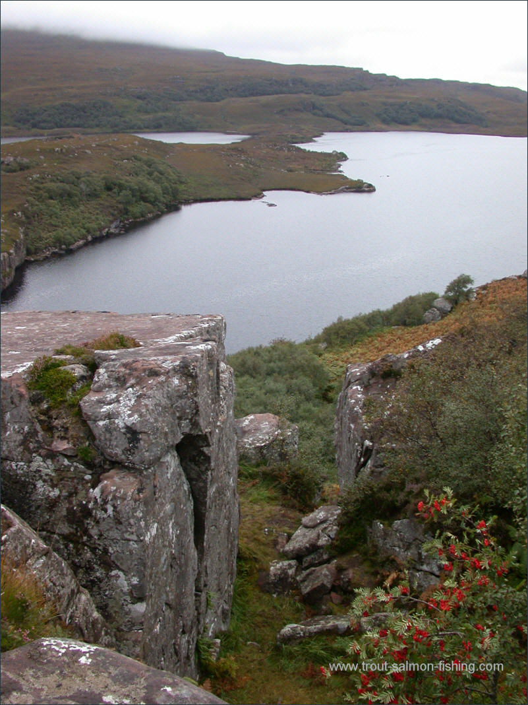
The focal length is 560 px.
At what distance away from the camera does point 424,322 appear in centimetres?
5144

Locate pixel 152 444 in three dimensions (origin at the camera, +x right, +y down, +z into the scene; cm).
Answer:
(-160, 132, 809)

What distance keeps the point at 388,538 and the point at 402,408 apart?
313 cm

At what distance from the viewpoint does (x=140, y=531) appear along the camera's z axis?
25.4 feet

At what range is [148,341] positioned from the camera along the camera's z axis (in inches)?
418

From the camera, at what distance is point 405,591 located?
21.3 ft

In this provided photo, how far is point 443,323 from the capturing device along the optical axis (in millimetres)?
47438

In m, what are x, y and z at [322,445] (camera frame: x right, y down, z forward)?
(2.57, 4.13, 24.94)

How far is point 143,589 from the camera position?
7750 mm

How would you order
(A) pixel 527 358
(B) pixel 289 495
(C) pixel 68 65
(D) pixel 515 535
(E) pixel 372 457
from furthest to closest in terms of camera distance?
(C) pixel 68 65 → (B) pixel 289 495 → (E) pixel 372 457 → (A) pixel 527 358 → (D) pixel 515 535

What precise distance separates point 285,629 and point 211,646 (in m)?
1.66

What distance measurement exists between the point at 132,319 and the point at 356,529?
7258mm

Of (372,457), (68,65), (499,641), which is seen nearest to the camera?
(499,641)

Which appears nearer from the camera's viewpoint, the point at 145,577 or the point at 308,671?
the point at 145,577

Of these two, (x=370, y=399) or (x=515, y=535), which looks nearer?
(x=515, y=535)

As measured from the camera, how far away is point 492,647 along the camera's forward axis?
527 centimetres

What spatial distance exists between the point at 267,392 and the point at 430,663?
30007 millimetres

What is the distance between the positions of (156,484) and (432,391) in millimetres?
7894

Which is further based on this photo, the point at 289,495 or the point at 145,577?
the point at 289,495

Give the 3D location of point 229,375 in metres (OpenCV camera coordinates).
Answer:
(-0.76, 0.49, 12.18)

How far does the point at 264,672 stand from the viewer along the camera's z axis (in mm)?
10531

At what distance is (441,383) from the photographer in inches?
555

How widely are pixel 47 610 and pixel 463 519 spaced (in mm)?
4731
